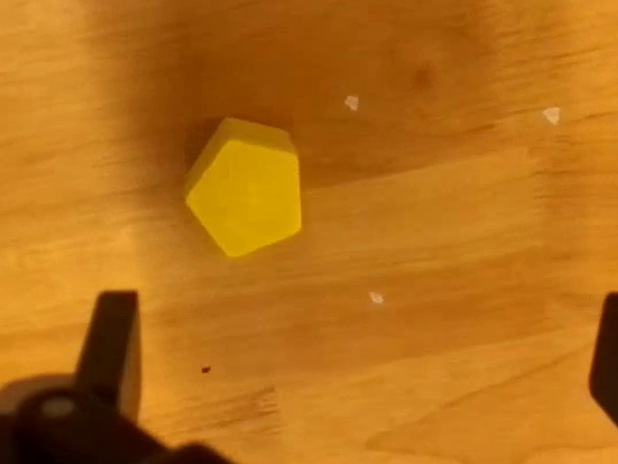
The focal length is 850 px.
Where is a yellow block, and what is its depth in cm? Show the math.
Position in the image: (243, 191)
Edge pixels: (186, 190), (299, 184)
Span in the image = sqrt((299 - 186)**2 + (190 - 184)**2) = 113 px
Actual span ~ 3.6 cm
Depth = focal length * actual span / span in the image = 850 * 3.6 / 113 = 27.1 cm
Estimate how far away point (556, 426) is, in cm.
34.9
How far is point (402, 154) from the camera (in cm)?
31.0
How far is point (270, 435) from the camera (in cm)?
35.0
